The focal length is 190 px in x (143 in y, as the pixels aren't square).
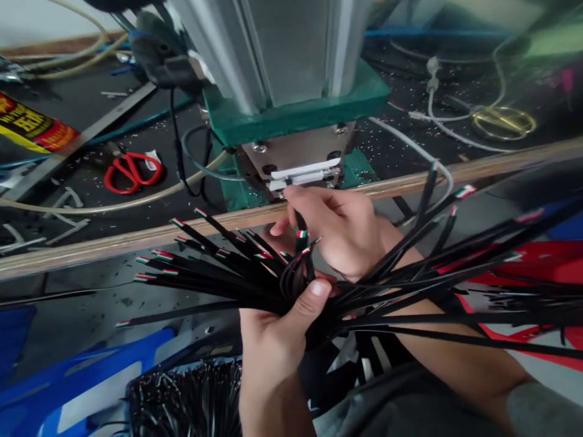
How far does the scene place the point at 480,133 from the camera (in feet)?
0.82

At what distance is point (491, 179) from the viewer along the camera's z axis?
0.38 meters

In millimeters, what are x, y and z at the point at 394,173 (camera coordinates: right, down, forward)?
(134, -77, 239)

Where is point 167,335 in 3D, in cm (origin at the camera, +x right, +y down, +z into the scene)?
(-53.3, 66.7, 85.3)

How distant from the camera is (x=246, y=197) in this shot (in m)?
0.22

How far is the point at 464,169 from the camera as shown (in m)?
0.21

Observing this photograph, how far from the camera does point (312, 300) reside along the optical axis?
0.476ft

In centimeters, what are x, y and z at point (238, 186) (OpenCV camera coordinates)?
(-6.3, -5.1, 23.0)

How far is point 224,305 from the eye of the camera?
0.430 feet

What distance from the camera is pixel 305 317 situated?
14.1 cm

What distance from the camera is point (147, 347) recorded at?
2.482 feet

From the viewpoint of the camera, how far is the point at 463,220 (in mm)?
962
